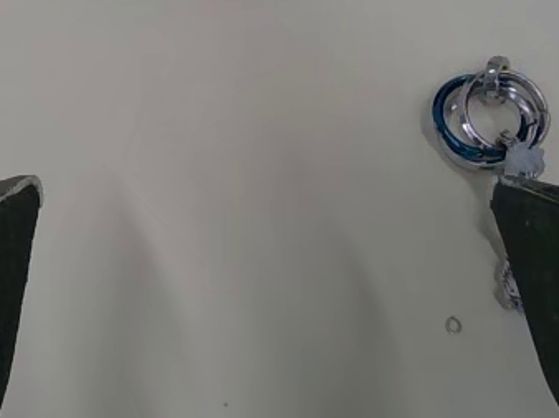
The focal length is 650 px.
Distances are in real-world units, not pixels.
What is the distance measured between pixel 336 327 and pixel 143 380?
4.1 cm

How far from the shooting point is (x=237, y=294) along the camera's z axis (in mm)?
141

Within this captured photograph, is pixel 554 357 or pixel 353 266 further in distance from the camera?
pixel 353 266

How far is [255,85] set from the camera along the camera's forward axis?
15.4 centimetres

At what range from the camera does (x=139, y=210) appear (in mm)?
146

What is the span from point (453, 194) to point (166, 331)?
68 mm

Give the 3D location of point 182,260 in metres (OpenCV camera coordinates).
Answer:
(-0.021, 0.011, 0.143)

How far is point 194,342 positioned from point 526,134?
0.276 ft

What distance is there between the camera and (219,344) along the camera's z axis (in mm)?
139

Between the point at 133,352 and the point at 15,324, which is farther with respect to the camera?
the point at 133,352

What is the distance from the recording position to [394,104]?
152 millimetres

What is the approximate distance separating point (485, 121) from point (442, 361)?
0.053 metres

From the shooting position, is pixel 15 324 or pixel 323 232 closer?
pixel 15 324

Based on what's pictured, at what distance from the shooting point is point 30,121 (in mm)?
152

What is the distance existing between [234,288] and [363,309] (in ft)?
0.089

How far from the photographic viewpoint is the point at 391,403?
0.135m

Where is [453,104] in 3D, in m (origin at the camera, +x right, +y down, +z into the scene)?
(0.039, -0.024, 0.150)

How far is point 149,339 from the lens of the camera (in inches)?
5.47

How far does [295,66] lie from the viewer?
15.5 centimetres

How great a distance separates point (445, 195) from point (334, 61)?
0.132ft

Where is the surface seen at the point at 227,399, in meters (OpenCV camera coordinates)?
(-0.011, 0.038, 0.136)
